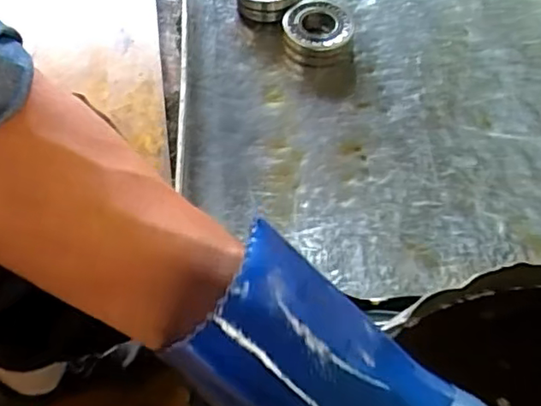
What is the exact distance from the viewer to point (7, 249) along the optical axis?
28.6cm

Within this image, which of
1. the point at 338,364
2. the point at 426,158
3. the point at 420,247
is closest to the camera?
the point at 338,364

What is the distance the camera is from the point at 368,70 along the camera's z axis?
97.2cm

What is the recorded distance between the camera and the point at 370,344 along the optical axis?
28.1 centimetres

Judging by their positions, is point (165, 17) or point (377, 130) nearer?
point (377, 130)

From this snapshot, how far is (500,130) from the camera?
0.91 m

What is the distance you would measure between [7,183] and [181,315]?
0.11 m

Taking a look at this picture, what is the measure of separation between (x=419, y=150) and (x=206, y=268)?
663mm

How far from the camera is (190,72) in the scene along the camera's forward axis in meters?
0.94

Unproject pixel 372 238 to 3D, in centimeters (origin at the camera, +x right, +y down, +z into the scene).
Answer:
(13.2, 4.4, 79.6)

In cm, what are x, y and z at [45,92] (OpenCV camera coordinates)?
(-11.8, -5.7, 28.9)

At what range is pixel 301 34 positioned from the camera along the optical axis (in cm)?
95.6

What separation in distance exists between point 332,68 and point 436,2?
0.856 ft

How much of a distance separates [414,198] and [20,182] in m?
0.65

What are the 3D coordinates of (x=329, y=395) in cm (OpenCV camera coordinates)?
(2.4, 8.1, 26.5)

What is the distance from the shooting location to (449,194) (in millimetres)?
839

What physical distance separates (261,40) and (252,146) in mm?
248

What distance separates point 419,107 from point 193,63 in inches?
14.70

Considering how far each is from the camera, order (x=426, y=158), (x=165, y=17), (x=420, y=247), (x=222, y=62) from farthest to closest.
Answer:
1. (x=165, y=17)
2. (x=222, y=62)
3. (x=426, y=158)
4. (x=420, y=247)

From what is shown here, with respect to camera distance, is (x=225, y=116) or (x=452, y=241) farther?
(x=225, y=116)

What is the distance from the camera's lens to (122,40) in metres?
1.19

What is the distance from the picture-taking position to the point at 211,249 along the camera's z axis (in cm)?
28.9
